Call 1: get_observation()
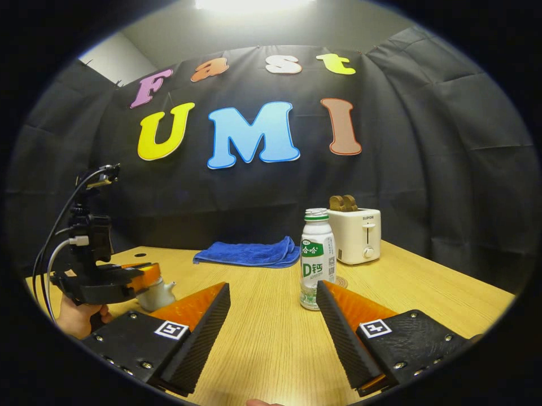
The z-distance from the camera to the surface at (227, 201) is 65.9 cm.
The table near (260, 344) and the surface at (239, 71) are 109.3 cm apart.
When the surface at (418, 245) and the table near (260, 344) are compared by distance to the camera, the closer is the table near (260, 344).
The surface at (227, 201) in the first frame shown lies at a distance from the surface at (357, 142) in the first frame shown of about 59.2 cm.
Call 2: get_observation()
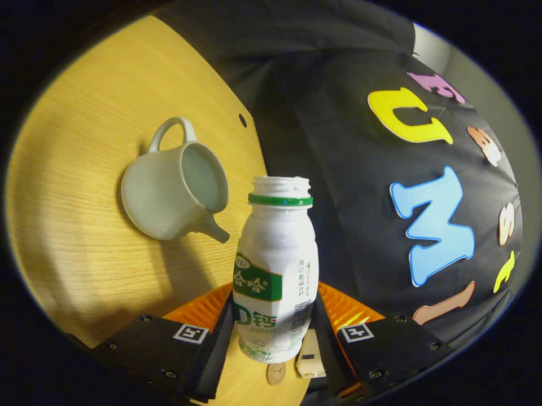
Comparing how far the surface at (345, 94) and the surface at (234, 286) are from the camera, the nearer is the surface at (234, 286).
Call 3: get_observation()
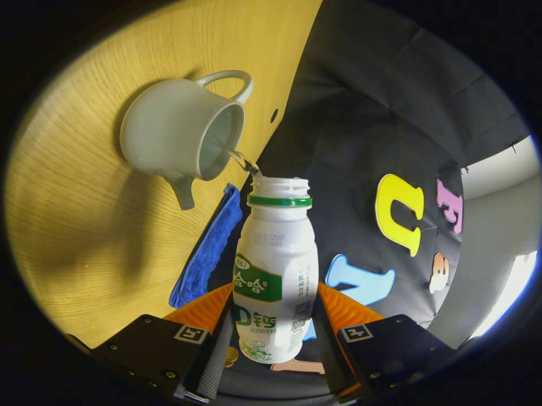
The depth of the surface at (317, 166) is 56.8 cm.
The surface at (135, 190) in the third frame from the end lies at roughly 66.6 cm from the camera.
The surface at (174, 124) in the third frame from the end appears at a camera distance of 65.8 cm.
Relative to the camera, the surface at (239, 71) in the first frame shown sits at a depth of 66.1 cm.
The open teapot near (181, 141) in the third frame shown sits 7.4 cm from the camera.
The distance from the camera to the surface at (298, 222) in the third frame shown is 9.8 cm.
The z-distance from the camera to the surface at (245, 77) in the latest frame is 9.4 cm.
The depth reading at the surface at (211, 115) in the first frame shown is 65.0 cm.
